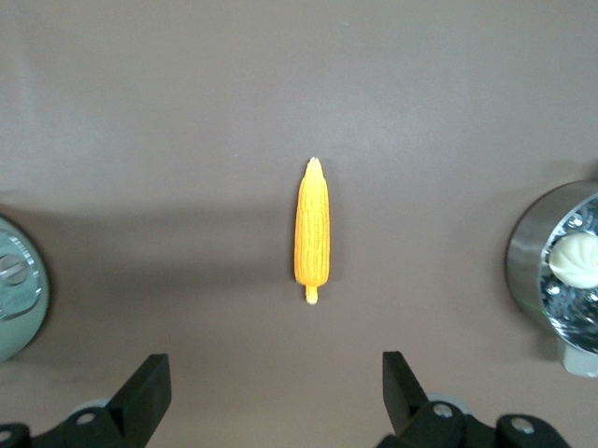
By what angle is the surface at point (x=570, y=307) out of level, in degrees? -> 3 deg
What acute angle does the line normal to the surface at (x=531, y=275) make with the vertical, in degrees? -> 84 deg
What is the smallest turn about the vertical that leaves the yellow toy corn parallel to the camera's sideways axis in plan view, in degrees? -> 90 deg
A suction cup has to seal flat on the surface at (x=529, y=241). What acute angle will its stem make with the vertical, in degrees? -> 87 deg
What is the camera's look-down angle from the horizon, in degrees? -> 80 deg
